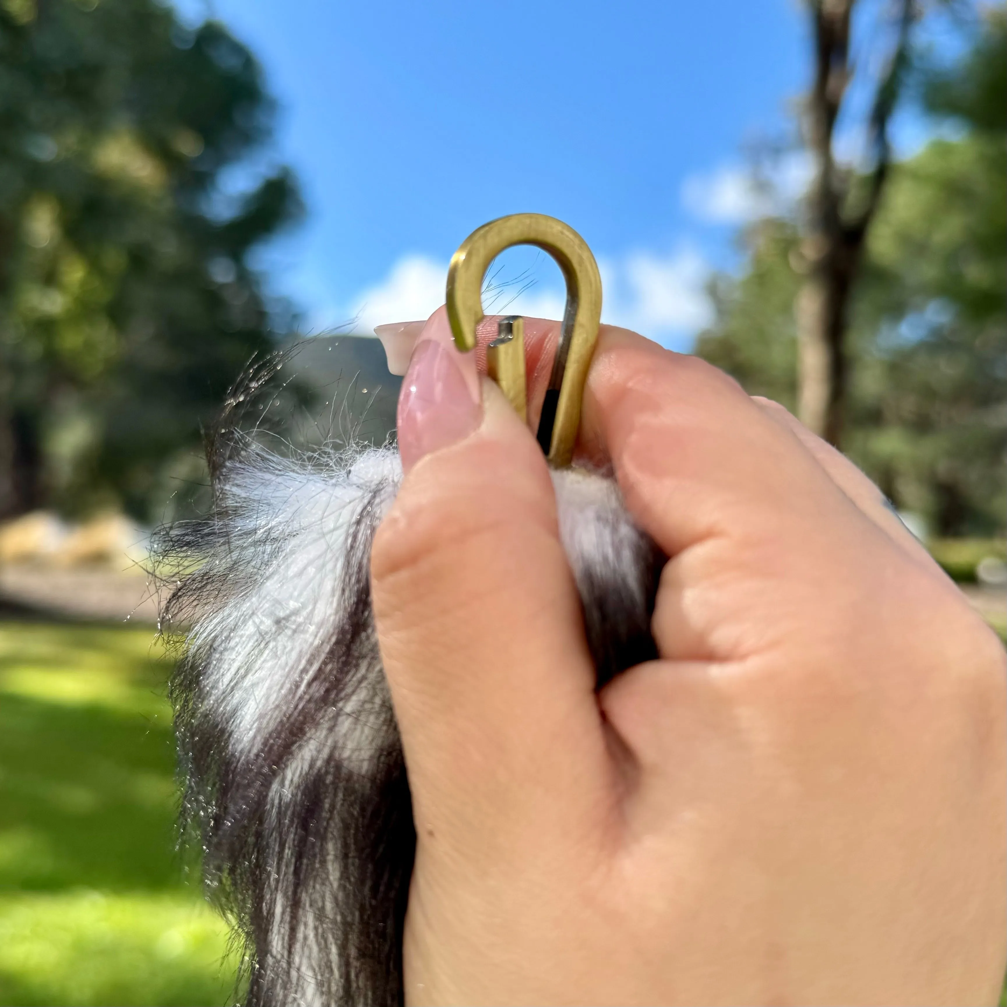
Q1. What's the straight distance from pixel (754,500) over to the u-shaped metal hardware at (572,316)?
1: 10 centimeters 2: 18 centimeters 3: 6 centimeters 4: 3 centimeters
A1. 4: 3 centimeters

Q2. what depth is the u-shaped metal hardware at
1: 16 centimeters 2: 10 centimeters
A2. 1: 16 centimeters

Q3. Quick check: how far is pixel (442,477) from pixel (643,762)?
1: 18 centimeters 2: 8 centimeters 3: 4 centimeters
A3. 3: 4 centimeters

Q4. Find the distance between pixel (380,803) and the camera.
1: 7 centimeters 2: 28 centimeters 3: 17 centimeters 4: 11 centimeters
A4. 3: 17 centimeters

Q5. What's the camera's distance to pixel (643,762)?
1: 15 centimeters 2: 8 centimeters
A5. 1: 15 centimeters

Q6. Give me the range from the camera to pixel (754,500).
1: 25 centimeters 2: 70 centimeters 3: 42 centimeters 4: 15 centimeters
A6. 4: 15 centimeters

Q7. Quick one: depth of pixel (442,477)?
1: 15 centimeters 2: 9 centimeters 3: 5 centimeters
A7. 1: 15 centimeters

